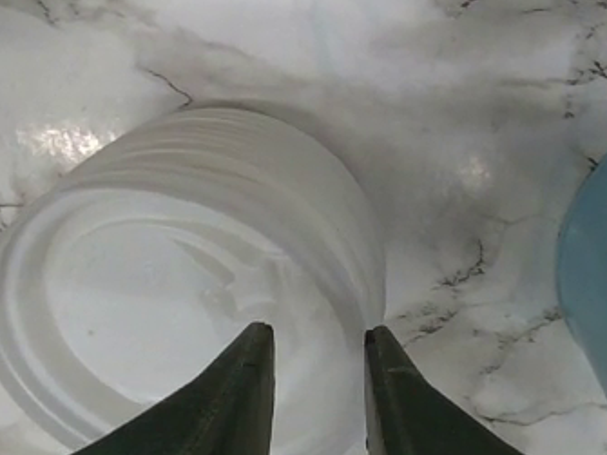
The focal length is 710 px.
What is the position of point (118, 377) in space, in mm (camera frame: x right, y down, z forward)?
(-44, 36, 173)

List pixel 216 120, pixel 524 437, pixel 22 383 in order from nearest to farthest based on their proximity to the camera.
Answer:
pixel 22 383, pixel 216 120, pixel 524 437

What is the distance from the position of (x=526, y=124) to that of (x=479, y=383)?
9.2 cm

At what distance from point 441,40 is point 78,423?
0.449ft

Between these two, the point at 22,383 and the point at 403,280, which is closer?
the point at 22,383

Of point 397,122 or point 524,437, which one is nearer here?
point 397,122

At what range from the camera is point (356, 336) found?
15.5cm

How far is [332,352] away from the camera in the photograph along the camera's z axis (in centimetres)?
15.8

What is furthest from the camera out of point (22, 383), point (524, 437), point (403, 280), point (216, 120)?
point (524, 437)

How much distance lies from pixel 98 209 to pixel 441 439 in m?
0.092

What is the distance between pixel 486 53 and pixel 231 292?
0.326 ft

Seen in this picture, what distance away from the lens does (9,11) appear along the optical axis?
200 millimetres

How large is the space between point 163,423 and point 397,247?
139mm

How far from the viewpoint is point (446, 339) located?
23.5 centimetres

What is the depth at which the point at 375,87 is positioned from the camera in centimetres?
20.2

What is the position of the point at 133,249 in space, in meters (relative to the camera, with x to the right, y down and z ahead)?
(-0.036, 0.005, 0.154)

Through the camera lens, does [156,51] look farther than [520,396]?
No

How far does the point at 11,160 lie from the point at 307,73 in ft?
0.304

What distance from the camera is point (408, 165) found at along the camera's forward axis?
211 millimetres

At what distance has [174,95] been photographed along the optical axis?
0.207 metres

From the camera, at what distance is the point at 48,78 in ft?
0.680

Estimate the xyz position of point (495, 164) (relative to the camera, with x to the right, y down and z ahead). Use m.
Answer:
(0.057, -0.019, 0.209)

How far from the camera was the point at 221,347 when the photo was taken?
167 mm
